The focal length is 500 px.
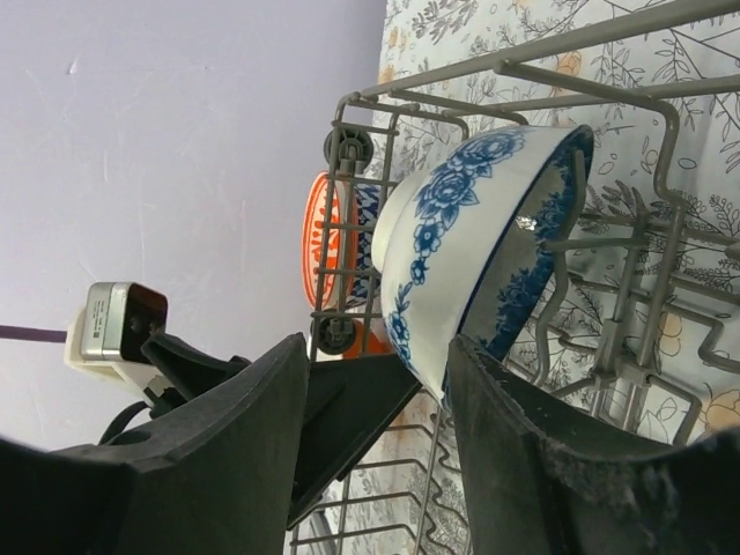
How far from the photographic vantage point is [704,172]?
0.583 feet

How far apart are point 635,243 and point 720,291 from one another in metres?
0.040

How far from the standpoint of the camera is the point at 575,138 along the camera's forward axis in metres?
0.163

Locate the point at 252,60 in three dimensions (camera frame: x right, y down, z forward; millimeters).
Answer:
(-117, -217, 503)

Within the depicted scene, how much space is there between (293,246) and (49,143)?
251mm

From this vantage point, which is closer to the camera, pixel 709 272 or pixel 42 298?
pixel 709 272

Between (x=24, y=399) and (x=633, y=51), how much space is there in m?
0.611

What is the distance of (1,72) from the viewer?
1.446 ft

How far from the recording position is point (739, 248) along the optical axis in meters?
0.165

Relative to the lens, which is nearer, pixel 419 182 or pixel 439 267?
pixel 439 267

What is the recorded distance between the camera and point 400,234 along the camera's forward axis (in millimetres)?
172

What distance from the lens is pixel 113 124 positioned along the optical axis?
480mm

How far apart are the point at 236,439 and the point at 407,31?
1.403 feet

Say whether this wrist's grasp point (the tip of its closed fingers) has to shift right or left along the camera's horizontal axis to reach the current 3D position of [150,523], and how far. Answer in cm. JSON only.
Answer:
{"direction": "left", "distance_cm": 2.6}

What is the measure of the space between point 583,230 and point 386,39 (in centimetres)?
32.4

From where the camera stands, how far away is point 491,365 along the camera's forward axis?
0.364ft

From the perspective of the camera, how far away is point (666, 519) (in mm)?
40

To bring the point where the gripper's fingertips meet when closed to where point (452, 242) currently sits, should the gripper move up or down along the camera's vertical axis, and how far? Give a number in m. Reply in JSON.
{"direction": "up", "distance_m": 0.031}

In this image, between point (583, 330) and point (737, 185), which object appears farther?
point (583, 330)

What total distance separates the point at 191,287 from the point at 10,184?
18.8cm

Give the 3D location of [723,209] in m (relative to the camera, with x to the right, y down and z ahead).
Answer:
(0.124, -0.024, 0.171)

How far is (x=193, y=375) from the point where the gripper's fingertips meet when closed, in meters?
0.106

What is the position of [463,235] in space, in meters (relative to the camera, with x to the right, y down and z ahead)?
(0.028, -0.013, 0.149)

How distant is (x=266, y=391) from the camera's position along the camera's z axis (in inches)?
3.83

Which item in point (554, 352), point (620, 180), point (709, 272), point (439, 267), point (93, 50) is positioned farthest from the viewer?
point (93, 50)

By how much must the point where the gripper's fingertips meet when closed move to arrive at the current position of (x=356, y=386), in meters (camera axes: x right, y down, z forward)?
(-0.008, 0.028, 0.071)

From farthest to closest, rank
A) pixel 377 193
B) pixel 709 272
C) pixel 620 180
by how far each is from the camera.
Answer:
pixel 377 193 → pixel 620 180 → pixel 709 272
